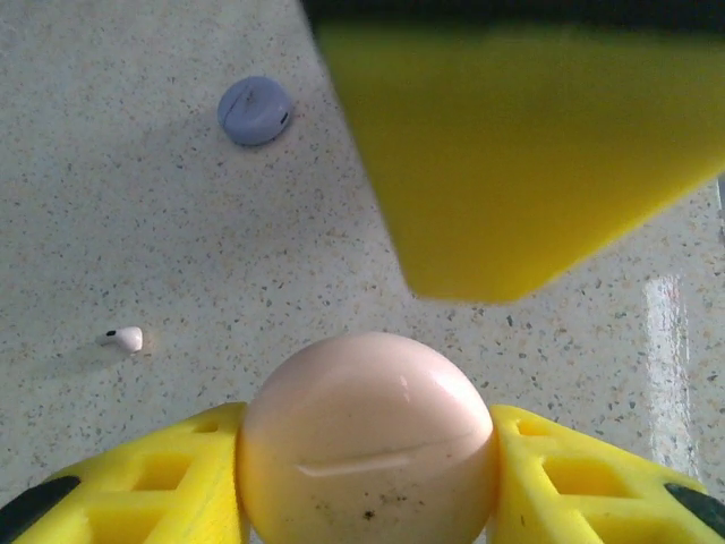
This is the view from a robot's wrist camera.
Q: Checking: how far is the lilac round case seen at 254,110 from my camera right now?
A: ~28.3 cm
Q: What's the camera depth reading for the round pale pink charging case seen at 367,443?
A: ~7.3 cm
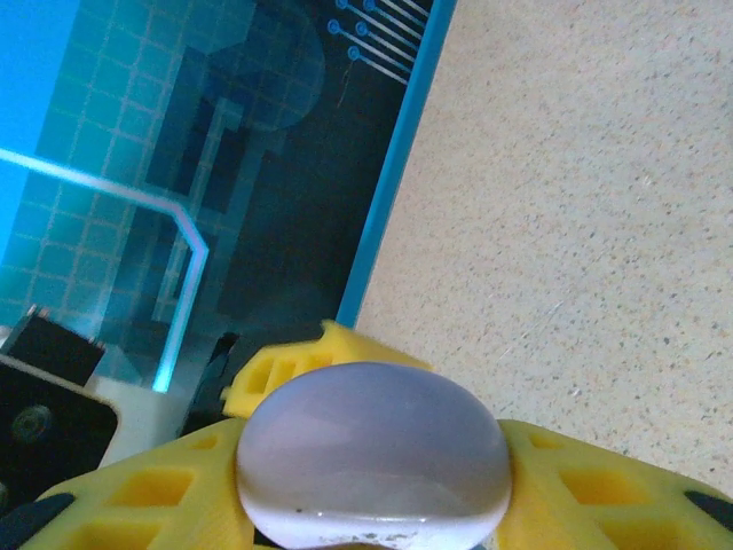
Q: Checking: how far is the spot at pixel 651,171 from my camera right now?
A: ~31.4 cm
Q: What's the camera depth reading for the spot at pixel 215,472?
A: ~6.9 cm
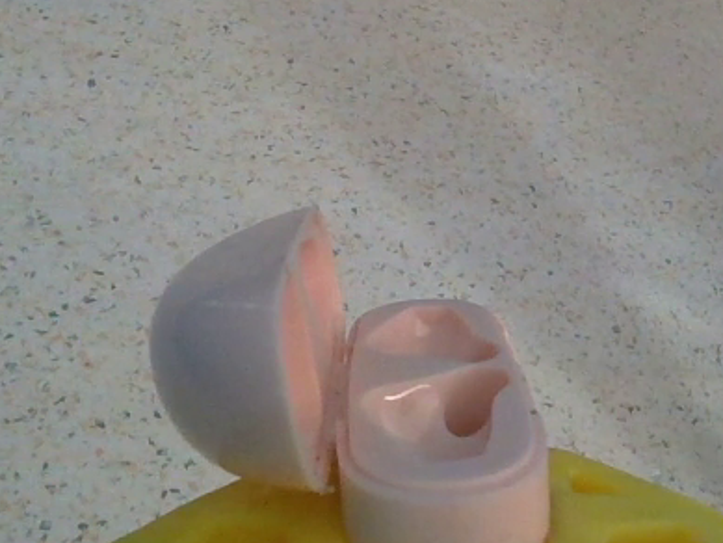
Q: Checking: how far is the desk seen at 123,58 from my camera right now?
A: ~33.9 cm
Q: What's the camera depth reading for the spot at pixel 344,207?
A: ~32.2 cm
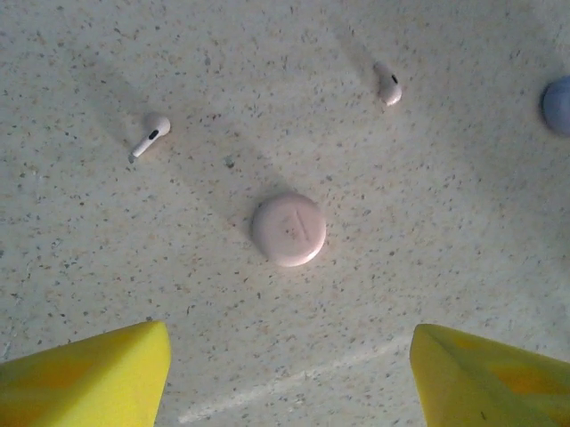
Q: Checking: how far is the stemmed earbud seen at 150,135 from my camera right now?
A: ~21.9 cm
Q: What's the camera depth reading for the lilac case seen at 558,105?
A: ~28.0 cm
